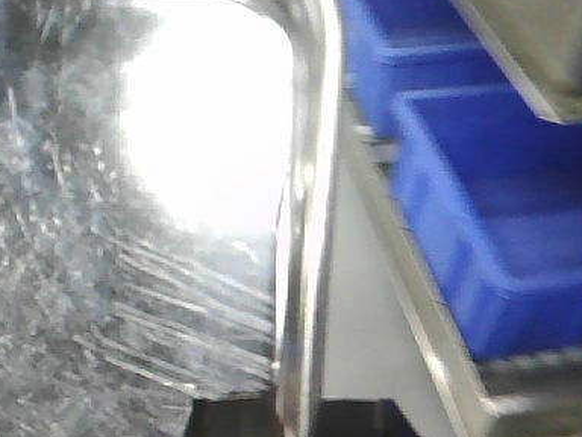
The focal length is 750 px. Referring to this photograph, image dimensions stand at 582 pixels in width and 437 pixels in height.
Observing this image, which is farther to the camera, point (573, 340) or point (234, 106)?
point (573, 340)

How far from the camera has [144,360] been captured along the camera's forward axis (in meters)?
0.159

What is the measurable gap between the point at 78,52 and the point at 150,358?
6.6 centimetres

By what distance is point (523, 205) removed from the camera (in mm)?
1052

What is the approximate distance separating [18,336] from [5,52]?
0.061 meters

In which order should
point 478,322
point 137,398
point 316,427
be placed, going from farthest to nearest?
point 478,322 → point 137,398 → point 316,427

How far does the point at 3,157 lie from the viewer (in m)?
0.161

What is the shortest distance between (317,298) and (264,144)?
53 mm

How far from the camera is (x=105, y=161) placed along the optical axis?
16.0 centimetres

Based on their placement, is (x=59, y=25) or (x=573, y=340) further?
(x=573, y=340)

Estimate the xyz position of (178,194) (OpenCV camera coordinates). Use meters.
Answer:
(-0.024, -0.005, 0.163)

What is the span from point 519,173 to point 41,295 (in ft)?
3.252

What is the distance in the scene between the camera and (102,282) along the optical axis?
0.534ft

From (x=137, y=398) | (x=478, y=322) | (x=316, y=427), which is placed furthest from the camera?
(x=478, y=322)

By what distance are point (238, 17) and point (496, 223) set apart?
0.923 m

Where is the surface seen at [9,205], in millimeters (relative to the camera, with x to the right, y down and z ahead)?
(-61, -3, 164)

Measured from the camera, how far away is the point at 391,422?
0.105 meters

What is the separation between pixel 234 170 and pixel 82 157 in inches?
1.24

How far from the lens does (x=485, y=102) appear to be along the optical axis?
0.984 metres

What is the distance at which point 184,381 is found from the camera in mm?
159

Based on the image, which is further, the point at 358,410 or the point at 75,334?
the point at 75,334

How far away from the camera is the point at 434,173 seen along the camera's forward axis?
0.881 m

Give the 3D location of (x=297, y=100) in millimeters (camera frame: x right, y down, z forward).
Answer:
(2, -25, 165)
